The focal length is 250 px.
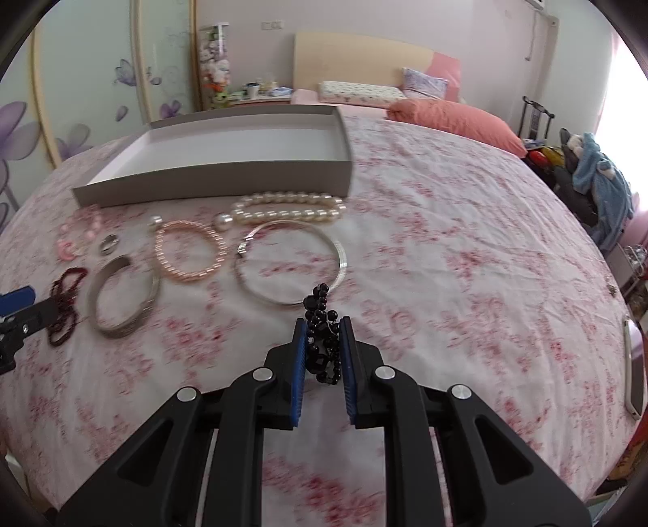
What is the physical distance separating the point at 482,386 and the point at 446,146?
0.367 metres

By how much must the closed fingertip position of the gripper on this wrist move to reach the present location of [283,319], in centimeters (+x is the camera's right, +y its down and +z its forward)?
(-2.3, -0.6, 0.5)

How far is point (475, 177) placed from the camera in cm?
27.4

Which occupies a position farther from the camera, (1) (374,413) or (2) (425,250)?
(2) (425,250)

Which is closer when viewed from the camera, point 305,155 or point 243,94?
point 305,155

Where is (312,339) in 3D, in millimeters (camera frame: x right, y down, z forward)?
(-5, 34, 109)

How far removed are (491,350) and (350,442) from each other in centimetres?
10.1

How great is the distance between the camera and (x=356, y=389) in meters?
0.069

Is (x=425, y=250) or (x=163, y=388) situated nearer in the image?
(x=163, y=388)

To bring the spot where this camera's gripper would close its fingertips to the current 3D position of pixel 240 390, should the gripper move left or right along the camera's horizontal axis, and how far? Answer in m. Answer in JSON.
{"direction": "left", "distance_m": 0.026}

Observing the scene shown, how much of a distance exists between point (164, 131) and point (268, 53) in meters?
1.975

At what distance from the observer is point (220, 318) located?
13.1 centimetres

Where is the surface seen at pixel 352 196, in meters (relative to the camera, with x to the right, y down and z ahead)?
(0.025, -0.059, 0.214)

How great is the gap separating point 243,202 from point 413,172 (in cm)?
18.7

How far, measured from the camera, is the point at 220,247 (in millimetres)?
161

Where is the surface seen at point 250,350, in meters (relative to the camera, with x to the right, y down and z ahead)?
(-0.038, 0.045, 0.121)

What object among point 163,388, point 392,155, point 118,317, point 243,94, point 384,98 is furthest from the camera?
point 243,94

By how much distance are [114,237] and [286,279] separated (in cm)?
17.0

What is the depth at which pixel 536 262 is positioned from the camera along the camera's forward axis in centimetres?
17.7

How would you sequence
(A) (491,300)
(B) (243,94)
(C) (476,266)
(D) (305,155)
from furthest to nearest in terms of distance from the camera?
(B) (243,94), (D) (305,155), (C) (476,266), (A) (491,300)

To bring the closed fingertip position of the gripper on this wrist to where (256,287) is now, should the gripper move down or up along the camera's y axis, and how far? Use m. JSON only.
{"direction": "up", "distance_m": 0.022}

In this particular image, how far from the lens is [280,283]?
0.490 ft

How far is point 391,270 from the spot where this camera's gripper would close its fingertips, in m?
0.063

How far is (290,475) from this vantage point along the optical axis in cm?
8.0

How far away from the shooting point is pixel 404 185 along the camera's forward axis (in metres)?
0.234

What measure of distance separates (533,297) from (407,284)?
11.9cm

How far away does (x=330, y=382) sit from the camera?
10.8cm
